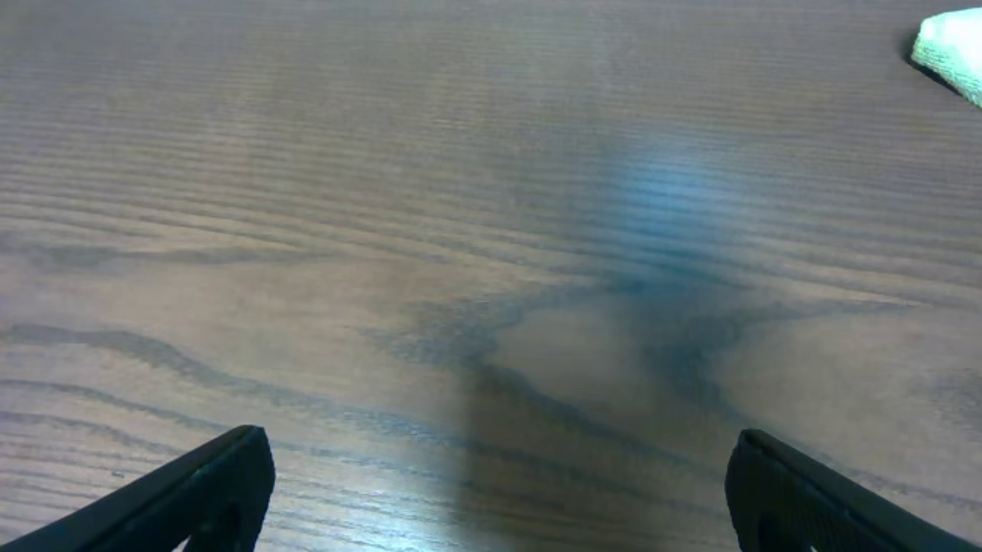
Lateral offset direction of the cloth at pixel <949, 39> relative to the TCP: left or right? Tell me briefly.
Right, no doubt.
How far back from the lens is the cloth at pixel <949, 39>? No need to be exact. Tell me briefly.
The cloth at pixel <949, 39> sits about 24cm away.
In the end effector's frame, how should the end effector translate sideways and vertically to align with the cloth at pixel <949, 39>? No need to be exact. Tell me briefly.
Go 22cm right and 7cm up.
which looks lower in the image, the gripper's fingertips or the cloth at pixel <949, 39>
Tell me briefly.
The gripper's fingertips are lower in the image.
